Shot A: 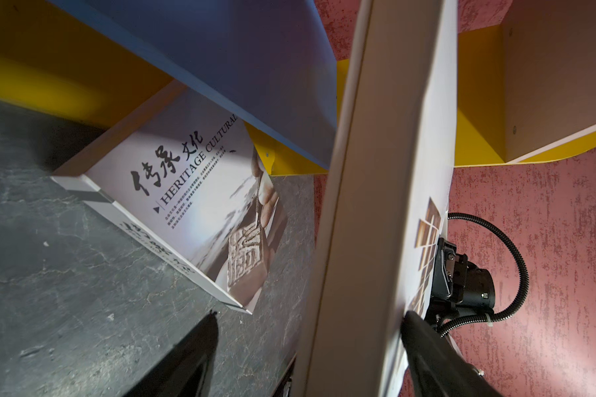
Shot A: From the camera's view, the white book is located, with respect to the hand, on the left.
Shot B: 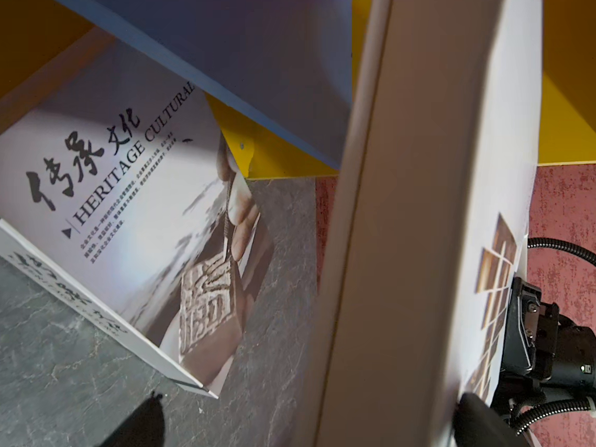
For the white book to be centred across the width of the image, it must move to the right.
